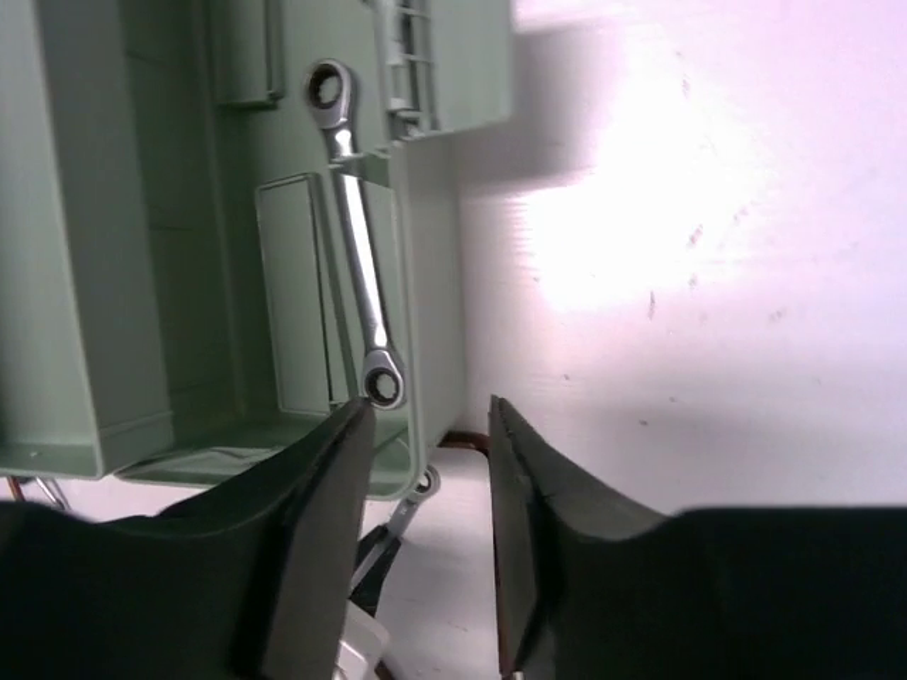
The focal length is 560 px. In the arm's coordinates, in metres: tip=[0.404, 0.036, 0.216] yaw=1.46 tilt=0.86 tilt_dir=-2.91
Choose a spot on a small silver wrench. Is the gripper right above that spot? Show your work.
Small silver wrench: at (332, 112)
Where the gripper would land: (564, 347)
Offset right in the image ≈ -0.152 m
Offset up in the image ≈ 0.150 m
Image right, in the arm's axes = (cos(yaw), sin(yaw)) = (cos(1.46), sin(1.46)) = (0.111, 0.994)
Image up, in the arm's axes = (-sin(yaw), cos(yaw)) = (-0.994, 0.111)
Move = offset right · image right + offset up · image up = -0.152 · (0.111, 0.994) + 0.150 · (-0.994, 0.111) = (-0.166, -0.134) m
Goal = tip + move = (0.404, 0.036) + (-0.166, -0.134) = (0.238, -0.098) m
Length of the move = √((-0.166)² + (-0.134)²) = 0.213 m
Lined up (within 0.02 m)? 0.213 ≥ 0.02, so no
